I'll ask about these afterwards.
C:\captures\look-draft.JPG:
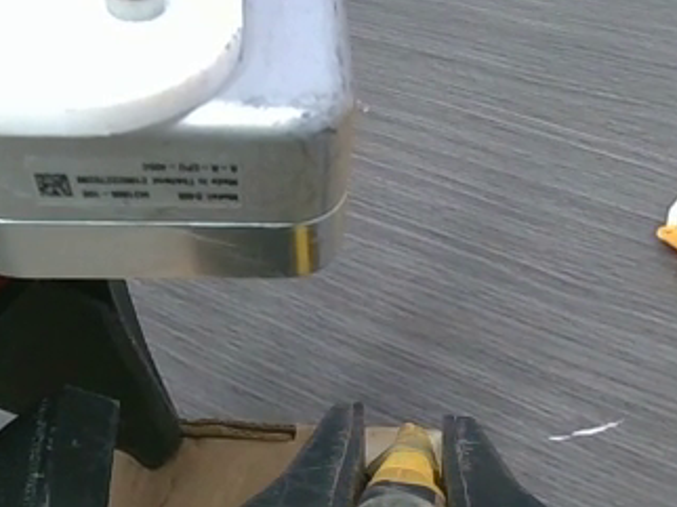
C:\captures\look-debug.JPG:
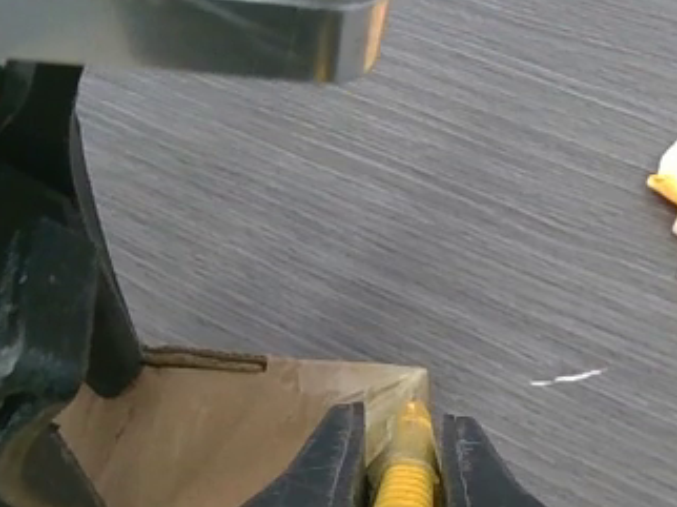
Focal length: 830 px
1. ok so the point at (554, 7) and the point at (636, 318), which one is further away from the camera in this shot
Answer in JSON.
{"answer": "point at (554, 7)"}
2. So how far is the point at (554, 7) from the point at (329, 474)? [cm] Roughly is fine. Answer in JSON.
{"answer_cm": 29}
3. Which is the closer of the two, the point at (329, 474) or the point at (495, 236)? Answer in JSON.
{"answer": "point at (329, 474)"}
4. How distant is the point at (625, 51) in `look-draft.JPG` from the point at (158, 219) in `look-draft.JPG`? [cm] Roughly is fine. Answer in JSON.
{"answer_cm": 31}
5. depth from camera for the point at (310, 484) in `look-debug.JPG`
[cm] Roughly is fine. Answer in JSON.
{"answer_cm": 11}
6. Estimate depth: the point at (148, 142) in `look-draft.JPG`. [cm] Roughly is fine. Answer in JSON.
{"answer_cm": 8}
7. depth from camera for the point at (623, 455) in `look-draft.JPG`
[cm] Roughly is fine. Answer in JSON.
{"answer_cm": 24}
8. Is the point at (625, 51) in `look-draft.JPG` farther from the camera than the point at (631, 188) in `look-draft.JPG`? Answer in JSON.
{"answer": true}
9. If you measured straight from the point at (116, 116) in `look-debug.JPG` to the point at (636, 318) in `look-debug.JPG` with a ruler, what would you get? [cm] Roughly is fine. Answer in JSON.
{"answer_cm": 21}
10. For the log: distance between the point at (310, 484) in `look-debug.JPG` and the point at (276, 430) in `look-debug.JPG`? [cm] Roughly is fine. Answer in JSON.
{"answer_cm": 10}
